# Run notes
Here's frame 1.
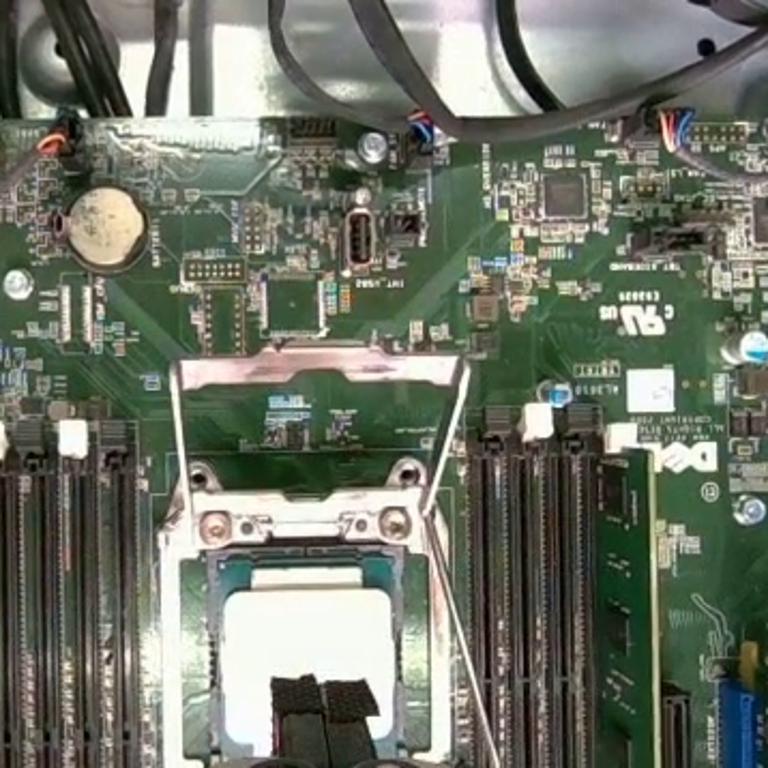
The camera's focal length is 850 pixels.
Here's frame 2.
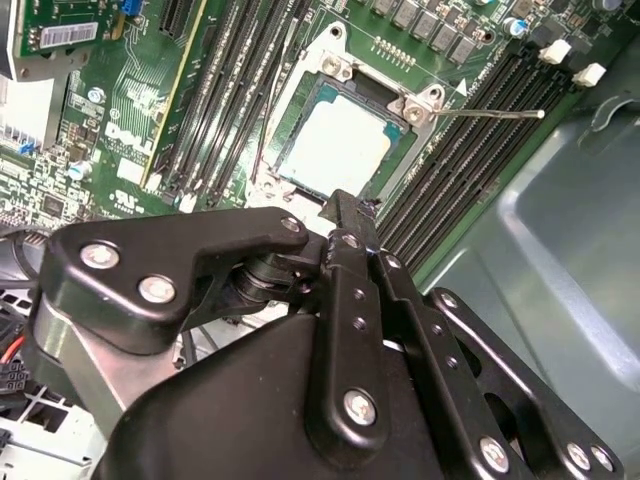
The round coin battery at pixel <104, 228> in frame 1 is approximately 1 inch in width.
